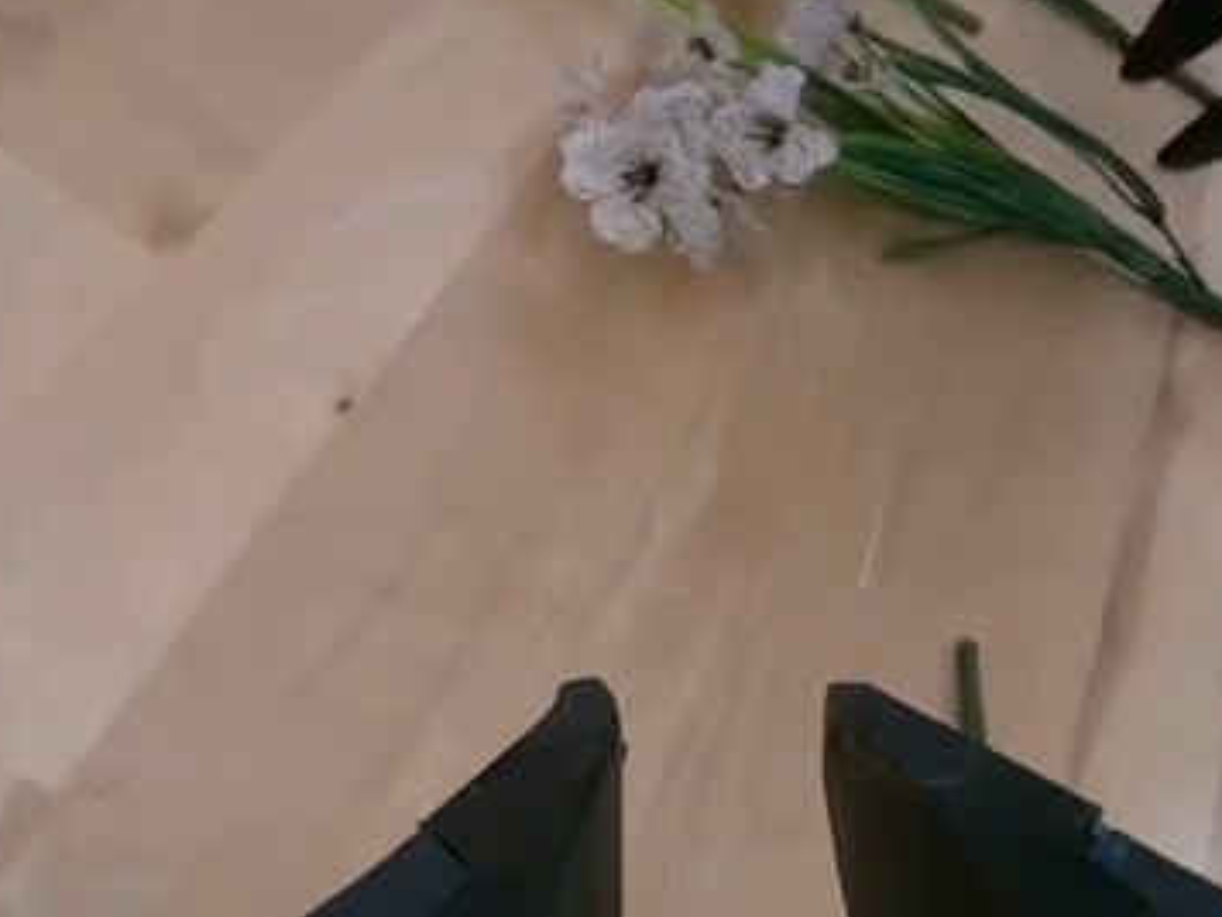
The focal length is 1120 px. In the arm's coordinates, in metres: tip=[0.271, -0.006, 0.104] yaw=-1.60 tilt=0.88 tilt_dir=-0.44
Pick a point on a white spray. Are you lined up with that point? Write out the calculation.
White spray: pixel (677, 152)
Spot straight below the gripper: (414, 898)
Offset right in the image: about 0.035 m
Offset up in the image: about 0.155 m
Image right, in the arm's axes = (cos(yaw), sin(yaw)) = (cos(-1.60), sin(-1.60)) = (-0.029, -1.000)
Image up, in the arm's axes = (-sin(yaw), cos(yaw)) = (1.000, -0.029)
Move = offset right * image right + offset up * image up = 0.035 * (-0.029, -1.000) + 0.155 * (1.000, -0.029) = (0.154, -0.039) m
New position = tip + move = (0.271, -0.006) + (0.154, -0.039) = (0.425, -0.045) m
Distance to move = sqrt(0.154^2 + (-0.039)^2) = 0.159 m
Lined up (within 0.02 m)? 0.159 >= 0.02, so no
